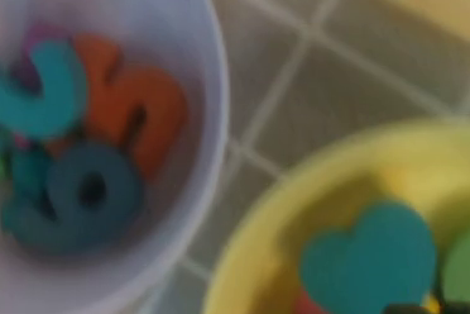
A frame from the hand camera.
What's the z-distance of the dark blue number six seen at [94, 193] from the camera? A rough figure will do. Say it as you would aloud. Twenty-three centimetres
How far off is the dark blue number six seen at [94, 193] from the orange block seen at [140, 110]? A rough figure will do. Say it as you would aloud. Three centimetres
